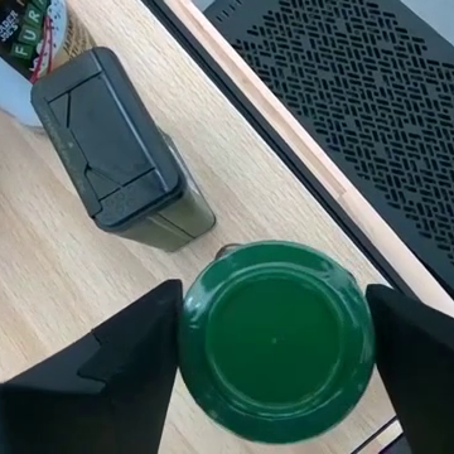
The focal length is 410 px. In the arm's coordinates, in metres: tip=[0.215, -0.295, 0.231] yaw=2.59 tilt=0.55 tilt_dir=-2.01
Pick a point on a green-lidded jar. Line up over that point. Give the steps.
Green-lidded jar: pixel (274, 339)
Where the gripper would land: (277, 299)
Gap right in the picture ≈ -0.001 m
Gap up in the picture ≈ -0.010 m
Picture right, in the arm's axes = (cos(yaw), sin(yaw)) = (cos(2.59), sin(2.59)) = (-0.852, 0.524)
Picture up, in the arm's axes = (-sin(yaw), cos(yaw)) = (-0.524, -0.852)
Move = gap right · picture right + gap up · picture up = -0.001 · (-0.852, 0.524) + (-0.010) · (-0.524, -0.852) = (0.006, 0.008) m
New position = tip + move = (0.215, -0.295) + (0.006, 0.008) = (0.221, -0.287) m
Length of the move = √(0.006² + 0.008²) = 0.010 m
Already lined up (within 0.02 m)? 0.010 < 0.02, so yes
